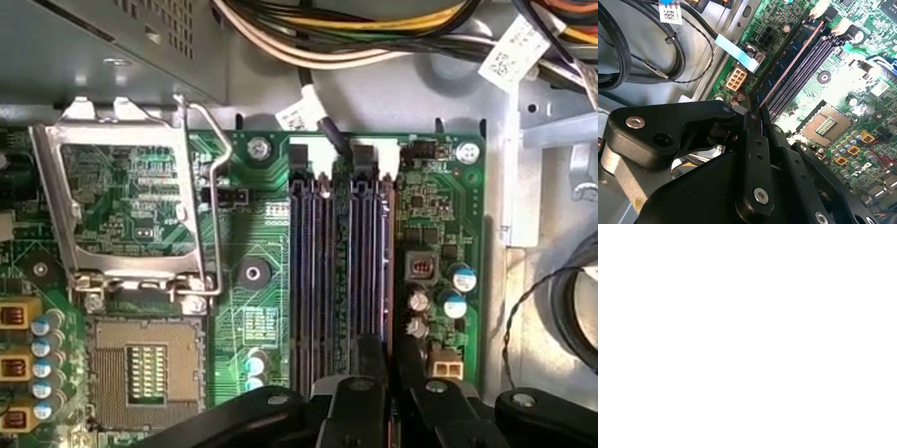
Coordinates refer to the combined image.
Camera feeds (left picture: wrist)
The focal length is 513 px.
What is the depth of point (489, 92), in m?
0.185
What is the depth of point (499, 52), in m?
0.152
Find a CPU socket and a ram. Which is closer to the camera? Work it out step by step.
CPU socket: pixel (131, 367), depth ≈ 18.0 cm
Ram: pixel (386, 263), depth ≈ 15.9 cm
Depths: 15.9 < 18.0
Closer: ram
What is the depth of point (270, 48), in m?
0.166
